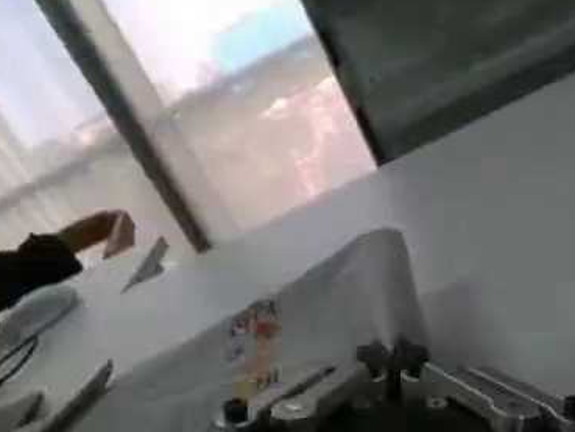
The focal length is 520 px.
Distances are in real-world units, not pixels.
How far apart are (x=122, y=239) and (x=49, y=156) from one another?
60.7cm

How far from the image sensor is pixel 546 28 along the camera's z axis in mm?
1059

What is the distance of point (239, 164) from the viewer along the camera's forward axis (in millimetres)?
1775

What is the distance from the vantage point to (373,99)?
1.272 meters

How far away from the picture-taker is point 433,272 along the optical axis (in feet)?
1.064

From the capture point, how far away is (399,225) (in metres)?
0.414

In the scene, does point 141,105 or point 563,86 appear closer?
point 563,86

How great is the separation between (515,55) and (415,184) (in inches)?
27.78

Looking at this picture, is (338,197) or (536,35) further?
(536,35)

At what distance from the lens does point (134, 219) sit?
190.4 cm

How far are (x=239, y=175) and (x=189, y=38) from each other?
45.5 centimetres

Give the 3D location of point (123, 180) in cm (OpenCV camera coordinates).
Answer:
(-55.2, -12.2, 186.1)

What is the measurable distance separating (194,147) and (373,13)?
0.741 meters

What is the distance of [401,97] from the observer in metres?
1.150

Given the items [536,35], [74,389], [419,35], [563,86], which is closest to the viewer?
[74,389]

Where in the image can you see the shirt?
[281, 331]

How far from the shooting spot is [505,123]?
0.499 metres

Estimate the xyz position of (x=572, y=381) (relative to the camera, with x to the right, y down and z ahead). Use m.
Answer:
(0.116, 0.067, 0.193)
